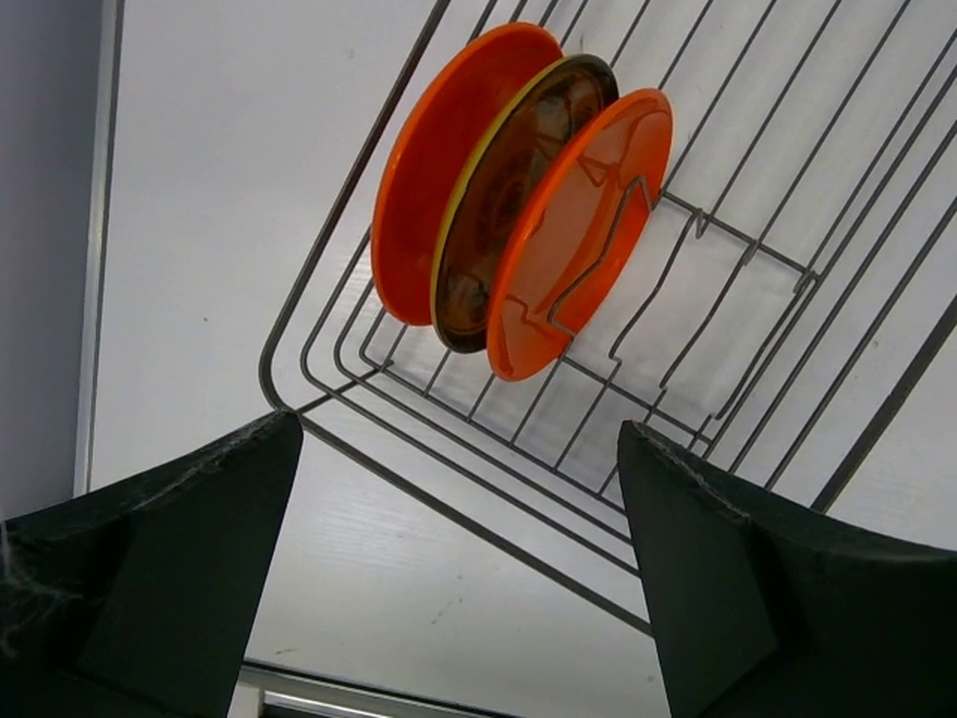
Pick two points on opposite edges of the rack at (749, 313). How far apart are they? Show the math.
Real size ≈ 34.3 cm
Edges: (380, 111), (917, 381)
Apparent size = √((917 − 380)² + (381 − 111)²) = 601 px
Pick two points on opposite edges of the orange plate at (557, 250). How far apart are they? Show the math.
Real size ≈ 14.0 cm
Edges: (499, 374), (654, 89)
Apparent size = √((654 − 499)² + (374 − 89)²) = 324 px
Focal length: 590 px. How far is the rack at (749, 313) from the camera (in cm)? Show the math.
Distance = focal length × real size / apparent size = 590 × 34.3 / 601 = 33.7 cm
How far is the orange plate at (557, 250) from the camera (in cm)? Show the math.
Distance = focal length × real size / apparent size = 590 × 14.0 / 324 = 25.5 cm
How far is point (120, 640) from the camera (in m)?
0.08
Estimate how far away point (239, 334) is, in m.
0.39
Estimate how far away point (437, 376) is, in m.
0.37
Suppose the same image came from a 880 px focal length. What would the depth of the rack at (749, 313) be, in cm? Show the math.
Distance = focal length × real size / apparent size = 880 × 34.3 / 601 = 50.2 cm
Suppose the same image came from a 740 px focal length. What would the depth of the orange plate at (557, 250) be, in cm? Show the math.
Distance = focal length × real size / apparent size = 740 × 14.0 / 324 = 32.0 cm
